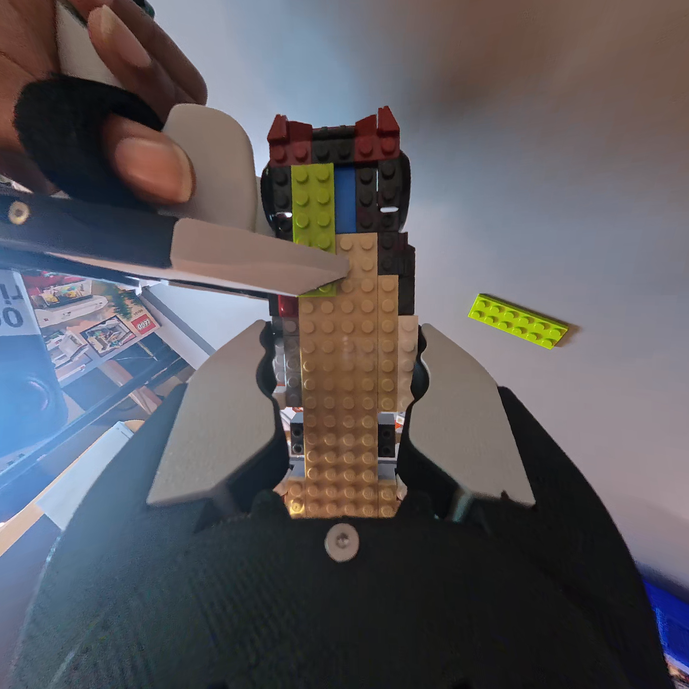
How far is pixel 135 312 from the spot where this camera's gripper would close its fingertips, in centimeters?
57.5

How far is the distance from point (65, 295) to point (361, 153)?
0.605m

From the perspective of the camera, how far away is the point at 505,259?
15.2cm

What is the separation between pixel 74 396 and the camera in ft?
6.608

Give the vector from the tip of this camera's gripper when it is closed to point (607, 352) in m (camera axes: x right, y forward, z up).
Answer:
(0.139, 0.008, -0.013)

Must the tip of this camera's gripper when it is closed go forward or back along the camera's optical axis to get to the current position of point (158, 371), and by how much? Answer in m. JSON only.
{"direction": "forward", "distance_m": 1.380}

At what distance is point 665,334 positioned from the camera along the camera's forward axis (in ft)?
0.439

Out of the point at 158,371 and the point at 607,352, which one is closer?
the point at 607,352

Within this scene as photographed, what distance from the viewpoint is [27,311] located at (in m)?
0.136

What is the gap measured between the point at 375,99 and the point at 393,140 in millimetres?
66

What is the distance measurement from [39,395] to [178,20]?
0.222 metres

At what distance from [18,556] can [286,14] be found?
594 mm

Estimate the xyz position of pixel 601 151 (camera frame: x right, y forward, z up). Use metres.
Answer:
(0.098, 0.110, 0.074)

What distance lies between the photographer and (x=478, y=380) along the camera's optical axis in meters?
0.093

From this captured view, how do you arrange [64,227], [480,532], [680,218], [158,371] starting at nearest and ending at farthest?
[480,532], [64,227], [680,218], [158,371]

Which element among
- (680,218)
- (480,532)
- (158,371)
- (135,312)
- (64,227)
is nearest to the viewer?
(480,532)

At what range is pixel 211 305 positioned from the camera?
39.2cm

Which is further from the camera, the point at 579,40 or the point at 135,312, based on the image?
the point at 135,312

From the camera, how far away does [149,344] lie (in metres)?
2.085

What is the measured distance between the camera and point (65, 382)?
487 mm

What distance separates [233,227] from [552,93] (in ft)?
0.419

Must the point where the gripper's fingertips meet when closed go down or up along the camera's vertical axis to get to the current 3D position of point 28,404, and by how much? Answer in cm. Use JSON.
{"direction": "down", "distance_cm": 3.5}

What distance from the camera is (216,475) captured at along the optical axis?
64mm

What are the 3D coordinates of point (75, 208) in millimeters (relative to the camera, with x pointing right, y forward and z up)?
(-73, 79, 37)

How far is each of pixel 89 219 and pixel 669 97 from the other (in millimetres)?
183

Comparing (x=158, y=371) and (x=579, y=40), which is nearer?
(x=579, y=40)

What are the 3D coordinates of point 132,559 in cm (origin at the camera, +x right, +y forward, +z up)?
(-3.7, 5.0, -3.8)
